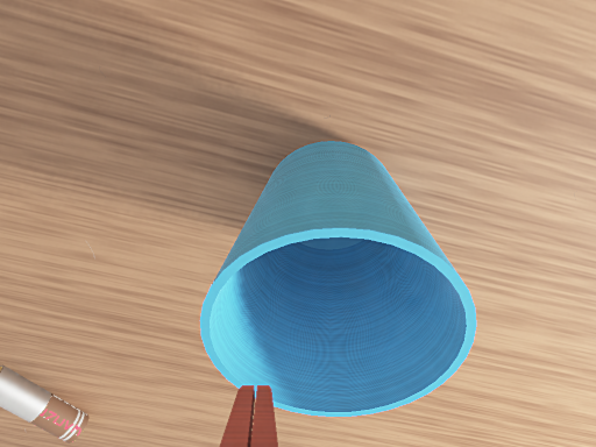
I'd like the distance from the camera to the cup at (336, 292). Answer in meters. 0.202 m, roughly.
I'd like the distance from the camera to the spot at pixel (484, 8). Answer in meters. 0.161 m, roughly.
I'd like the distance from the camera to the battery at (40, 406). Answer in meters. 0.292 m, roughly.
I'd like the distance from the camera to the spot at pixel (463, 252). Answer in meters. 0.225 m, roughly.
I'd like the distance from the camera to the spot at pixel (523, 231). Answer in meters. 0.216 m, roughly.
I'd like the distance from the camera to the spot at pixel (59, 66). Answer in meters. 0.179 m, roughly.
